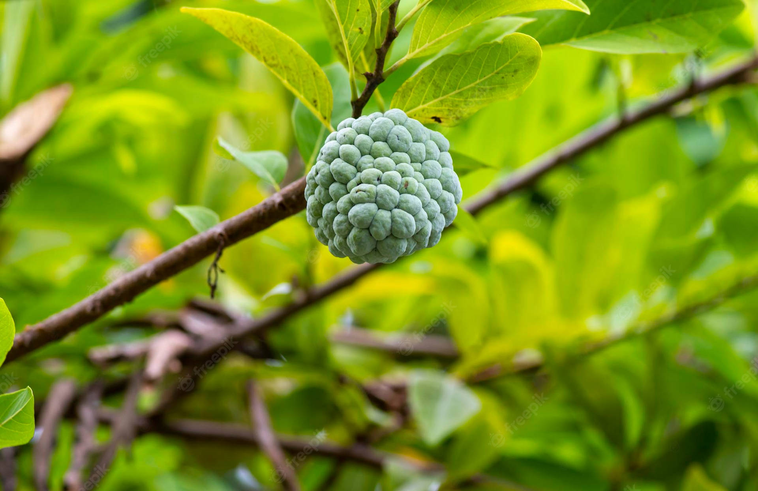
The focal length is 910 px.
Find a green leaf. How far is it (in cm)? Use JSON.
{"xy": [275, 55], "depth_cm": 43.3}
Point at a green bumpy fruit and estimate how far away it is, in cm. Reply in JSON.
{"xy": [381, 188], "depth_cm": 38.9}
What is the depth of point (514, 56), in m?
0.413
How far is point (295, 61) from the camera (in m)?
0.433
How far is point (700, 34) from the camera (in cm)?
48.0
